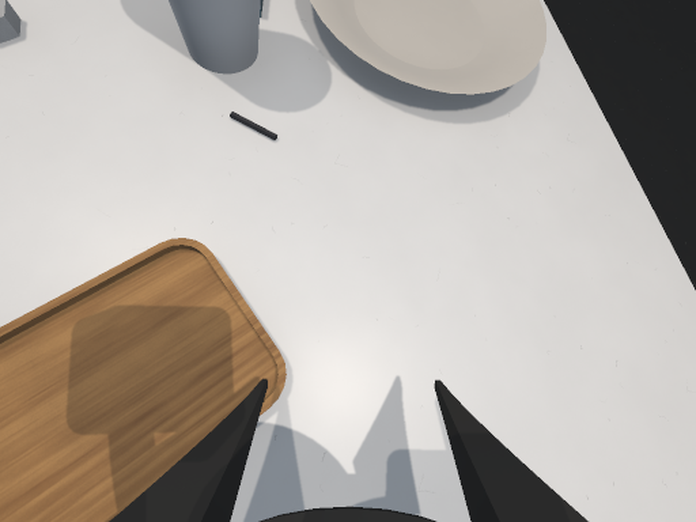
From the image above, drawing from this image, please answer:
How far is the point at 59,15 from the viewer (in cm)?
22.9

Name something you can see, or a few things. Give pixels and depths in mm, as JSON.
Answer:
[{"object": "plate", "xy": [442, 40], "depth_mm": 288}, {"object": "tray", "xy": [124, 382], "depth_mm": 168}]

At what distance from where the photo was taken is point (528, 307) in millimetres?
228

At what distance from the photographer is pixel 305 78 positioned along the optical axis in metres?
0.25

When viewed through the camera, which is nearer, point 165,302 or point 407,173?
point 165,302

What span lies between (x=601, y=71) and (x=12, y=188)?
7.726ft

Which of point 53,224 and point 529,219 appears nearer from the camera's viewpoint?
point 53,224

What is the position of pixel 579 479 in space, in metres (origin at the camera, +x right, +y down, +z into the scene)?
(0.136, 0.128, 0.199)

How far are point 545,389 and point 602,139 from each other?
0.22m

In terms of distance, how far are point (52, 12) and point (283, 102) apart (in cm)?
16.3

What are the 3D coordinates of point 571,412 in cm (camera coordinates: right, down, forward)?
(13.9, 9.4, 21.1)

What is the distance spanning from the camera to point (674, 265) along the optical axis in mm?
264

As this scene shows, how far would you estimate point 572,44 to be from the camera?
1776 mm

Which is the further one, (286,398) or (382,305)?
(382,305)

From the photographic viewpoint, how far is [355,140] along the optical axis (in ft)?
0.80

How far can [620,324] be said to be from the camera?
238 mm

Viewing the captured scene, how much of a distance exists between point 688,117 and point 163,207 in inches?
100.49

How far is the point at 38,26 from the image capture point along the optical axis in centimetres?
22.4
